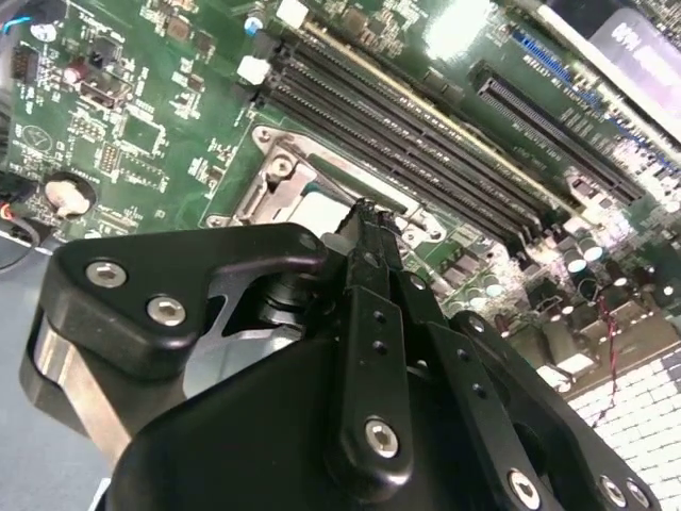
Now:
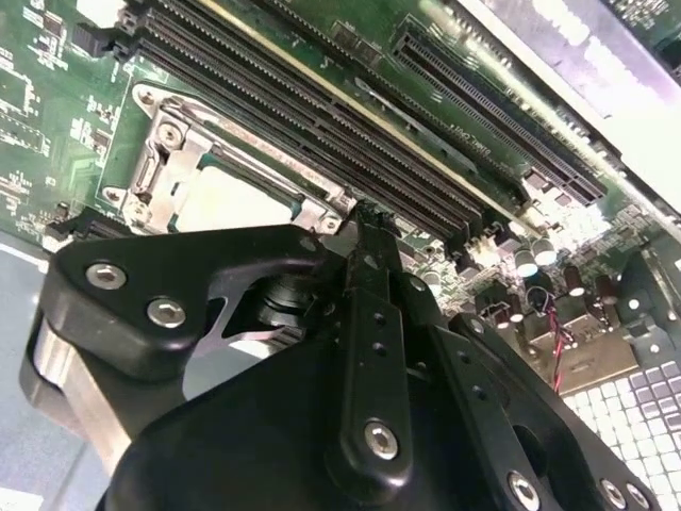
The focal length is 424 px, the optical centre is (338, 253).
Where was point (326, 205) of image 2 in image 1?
[405, 220]
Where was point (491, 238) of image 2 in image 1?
[549, 239]
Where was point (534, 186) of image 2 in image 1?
[582, 194]
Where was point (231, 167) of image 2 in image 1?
[329, 192]
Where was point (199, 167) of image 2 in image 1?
[302, 194]
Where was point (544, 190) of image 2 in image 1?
[590, 196]
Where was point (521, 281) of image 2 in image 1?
[568, 278]
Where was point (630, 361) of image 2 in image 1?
[673, 338]
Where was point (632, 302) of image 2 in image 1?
[667, 289]
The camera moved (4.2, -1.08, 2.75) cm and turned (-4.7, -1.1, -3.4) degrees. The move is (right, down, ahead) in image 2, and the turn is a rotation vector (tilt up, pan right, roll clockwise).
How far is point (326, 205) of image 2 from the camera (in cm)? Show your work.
In image 1: (405, 220)
Lens distortion: small
Corrected for the turn = (405, 220) rotated by (4.7, 1.1, 3.4) degrees = (417, 189)
Shift in x = 417 - 326 = 91 px
Pixels from centre = 417 - 338 = 79 px
Depth = (focal length * move right - pixels from centre * move ahead) / shift = (424 * 4.2 - 79 * 2.75) / 91 = (1780.8 - 217.25) / 91 = 1563.55 / 91 = 17.2 cm
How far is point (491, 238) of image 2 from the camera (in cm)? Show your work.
In image 1: (549, 239)
Lens distortion: small
Corrected for the turn = (549, 239) rotated by (4.7, 1.1, 3.4) degrees = (562, 217)
Shift in x = 562 - 491 = 71 px
Pixels from centre = 562 - 338 = 224 px
Depth = (focal length * move right - pixels from centre * move ahead) / shift = (424 * 4.2 - 224 * 2.75) / 71 = (1780.8 - 616) / 71 = 1164.8 / 71 = 16.4 cm
